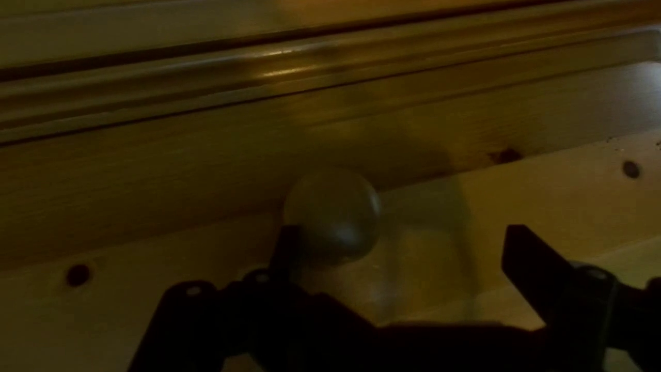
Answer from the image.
Find the true width of the round brown knob near x=335, y=206. (Unit: centimeters)
About 4.2 cm

In this picture, how far from the camera is the round brown knob near x=335, y=206? (Unit: centimeters)
About 16.4 cm

